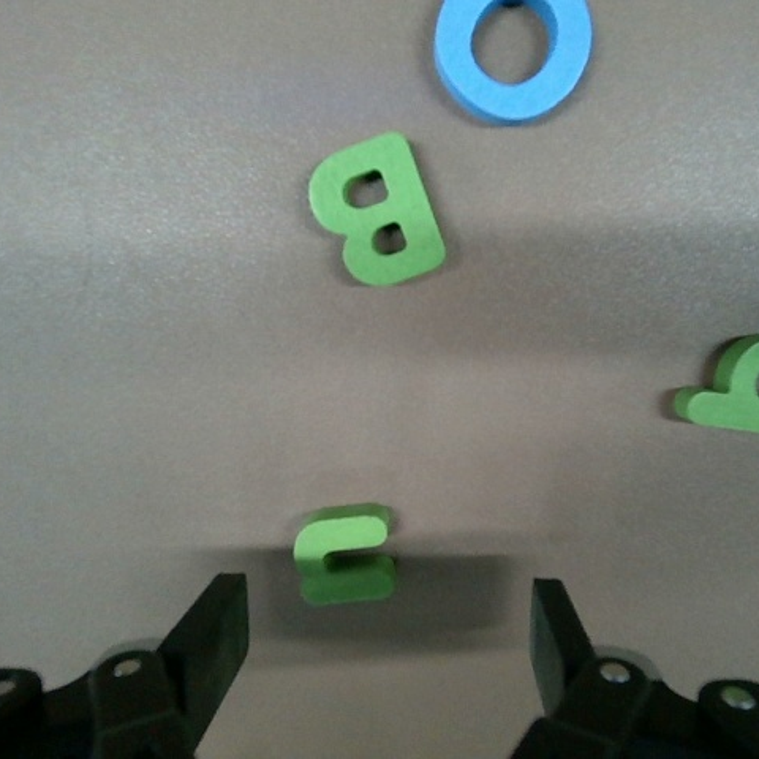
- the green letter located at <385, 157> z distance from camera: 0.13 metres
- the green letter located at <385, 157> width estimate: 0.02 metres
